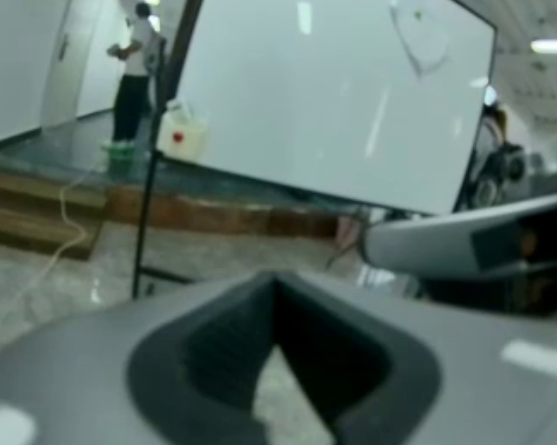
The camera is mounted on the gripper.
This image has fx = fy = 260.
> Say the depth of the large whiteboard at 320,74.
It's 718 millimeters away.
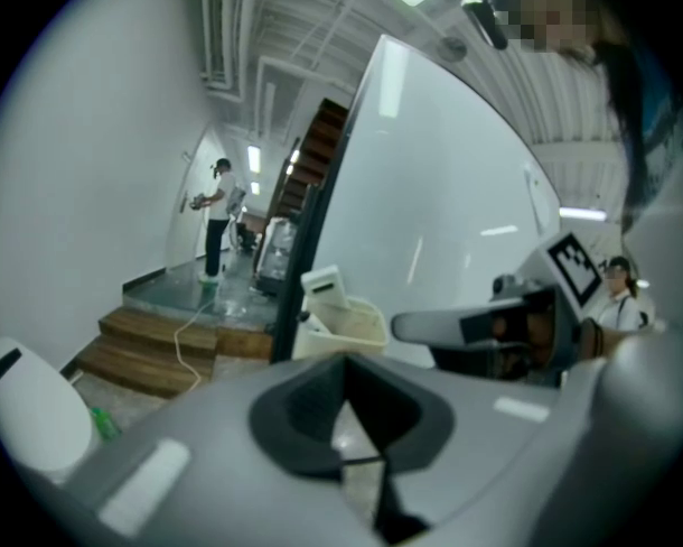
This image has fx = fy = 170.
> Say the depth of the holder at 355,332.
It's 256 millimeters away.
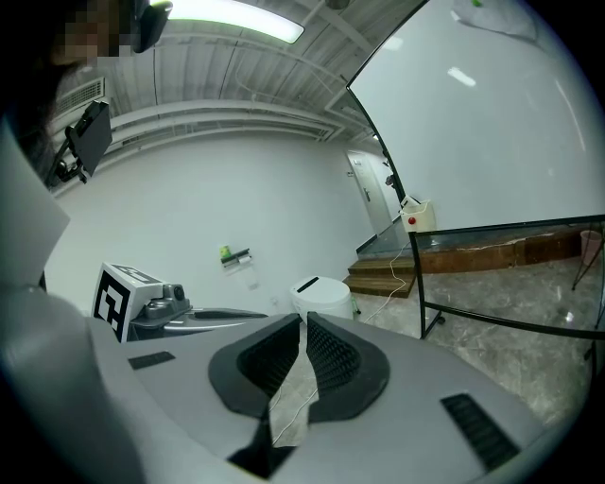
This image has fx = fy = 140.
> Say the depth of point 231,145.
It's 1436 millimeters away.
